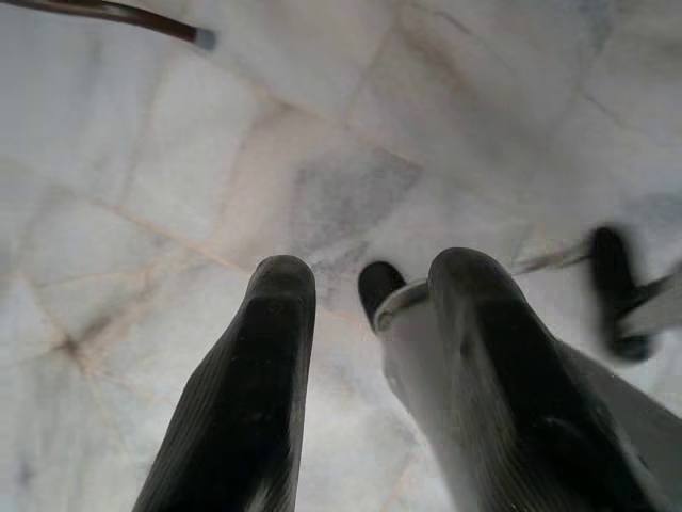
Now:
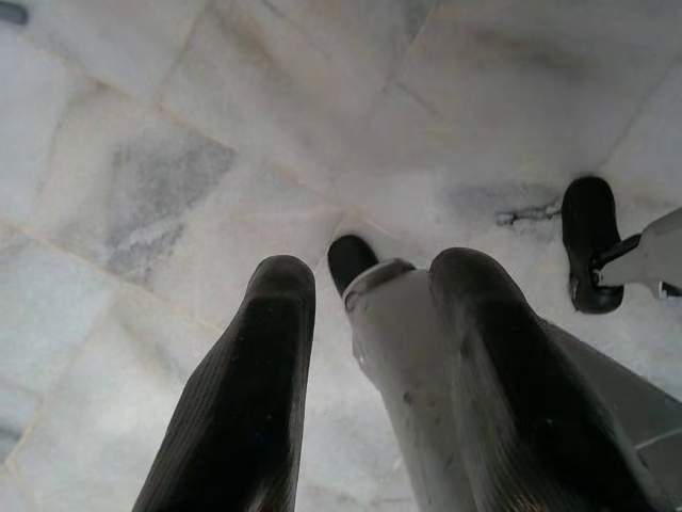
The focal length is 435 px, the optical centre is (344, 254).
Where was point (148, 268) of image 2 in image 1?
[331, 287]
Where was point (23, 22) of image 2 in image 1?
[211, 48]
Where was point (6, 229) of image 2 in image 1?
[186, 251]
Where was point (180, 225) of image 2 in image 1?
[364, 243]
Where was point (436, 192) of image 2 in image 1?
[624, 203]
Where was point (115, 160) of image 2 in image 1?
[298, 179]
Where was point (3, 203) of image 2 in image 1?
[184, 225]
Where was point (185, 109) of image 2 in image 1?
[371, 127]
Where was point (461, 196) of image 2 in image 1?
[650, 206]
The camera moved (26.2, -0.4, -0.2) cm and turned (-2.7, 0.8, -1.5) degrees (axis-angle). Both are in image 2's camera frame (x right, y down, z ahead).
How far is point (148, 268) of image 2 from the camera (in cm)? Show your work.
Same point in image 1: (331, 287)
Lens distortion: small
Corrected for the turn = (331, 287) rotated by (2.7, -0.8, 1.5) degrees = (324, 266)
Disparity in x = 324 - 148 = 176 px
Pixels from centre = 324 - 344 = -20 px
Depth = (focal length · move right - pixels from centre · move ahead) / disparity = (435 · 26.2 - (-20) · (-0.2)) / 176 = (11397 - 4) / 176 = 11393 / 176 = 64.7 cm
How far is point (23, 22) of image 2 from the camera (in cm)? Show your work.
Same point in image 1: (211, 48)
Lens distortion: small
Corrected for the turn = (211, 48) rotated by (2.7, -0.8, 1.5) degrees = (207, 18)
Disparity in x = 207 - 23 = 184 px
Pixels from centre = 207 - 344 = -137 px
Depth = (focal length · move right - pixels from centre · move ahead) / disparity = (435 · 26.2 - (-137) · (-0.2)) / 184 = (11397 - 27.4) / 184 = 11369.6 / 184 = 61.8 cm
